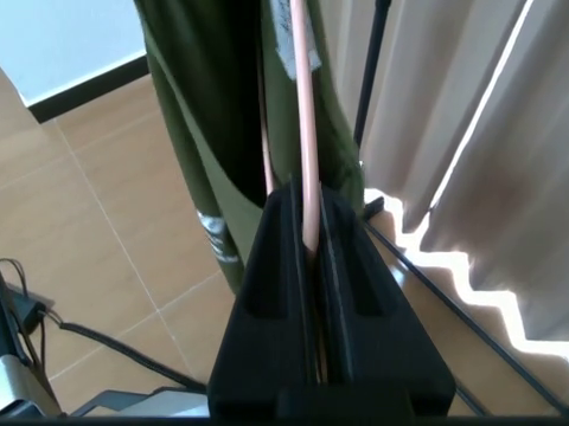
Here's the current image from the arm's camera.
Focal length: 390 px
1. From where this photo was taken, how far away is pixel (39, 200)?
about 1414 millimeters
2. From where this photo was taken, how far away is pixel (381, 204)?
about 1268 millimeters
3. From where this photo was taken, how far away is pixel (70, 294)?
about 1205 millimeters
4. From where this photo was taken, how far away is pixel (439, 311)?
about 1088 millimeters
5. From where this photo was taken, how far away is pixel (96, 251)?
about 1280 millimeters
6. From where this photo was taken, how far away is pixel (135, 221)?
about 1333 millimeters
